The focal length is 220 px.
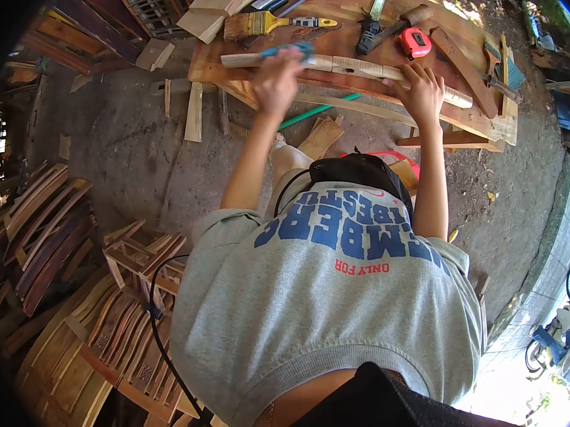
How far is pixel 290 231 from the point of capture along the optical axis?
21.9 cm

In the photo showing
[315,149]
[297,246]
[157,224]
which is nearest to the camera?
[297,246]

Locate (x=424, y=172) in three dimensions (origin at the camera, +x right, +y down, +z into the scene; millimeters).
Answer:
(243, -73, 323)

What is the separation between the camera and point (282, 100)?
13.74 inches

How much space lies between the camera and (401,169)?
2.327ft

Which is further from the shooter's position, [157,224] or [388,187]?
[157,224]

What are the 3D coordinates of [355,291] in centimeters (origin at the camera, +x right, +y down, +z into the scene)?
(6.6, 7.5, 19.1)

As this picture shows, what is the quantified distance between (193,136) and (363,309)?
1.429m

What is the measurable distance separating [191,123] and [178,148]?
21.0 cm

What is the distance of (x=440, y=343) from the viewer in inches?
5.76

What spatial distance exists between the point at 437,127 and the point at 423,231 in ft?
0.623

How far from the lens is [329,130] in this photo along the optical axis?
1.171 metres

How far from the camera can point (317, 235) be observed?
0.714 ft

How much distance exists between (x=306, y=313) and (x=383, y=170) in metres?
0.317

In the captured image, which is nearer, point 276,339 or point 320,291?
point 276,339

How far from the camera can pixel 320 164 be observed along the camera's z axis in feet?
1.353

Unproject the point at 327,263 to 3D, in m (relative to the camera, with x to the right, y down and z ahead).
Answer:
(0.041, 0.048, 0.206)

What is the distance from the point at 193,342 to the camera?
153mm

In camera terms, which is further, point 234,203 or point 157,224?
point 157,224

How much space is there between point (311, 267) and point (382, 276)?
7.3 centimetres

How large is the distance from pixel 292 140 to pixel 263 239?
1116 millimetres

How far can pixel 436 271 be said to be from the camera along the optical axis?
0.630 feet

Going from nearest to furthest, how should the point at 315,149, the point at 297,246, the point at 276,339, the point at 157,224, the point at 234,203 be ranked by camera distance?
the point at 276,339 < the point at 297,246 < the point at 234,203 < the point at 315,149 < the point at 157,224
